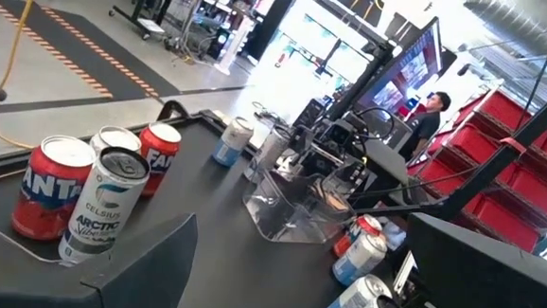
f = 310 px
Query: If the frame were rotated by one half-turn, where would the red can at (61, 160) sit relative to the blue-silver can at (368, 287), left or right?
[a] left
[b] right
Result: b
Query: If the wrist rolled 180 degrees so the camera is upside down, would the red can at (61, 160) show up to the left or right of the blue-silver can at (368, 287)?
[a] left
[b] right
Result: b
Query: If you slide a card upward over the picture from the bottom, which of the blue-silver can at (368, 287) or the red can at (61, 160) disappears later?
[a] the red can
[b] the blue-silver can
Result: a
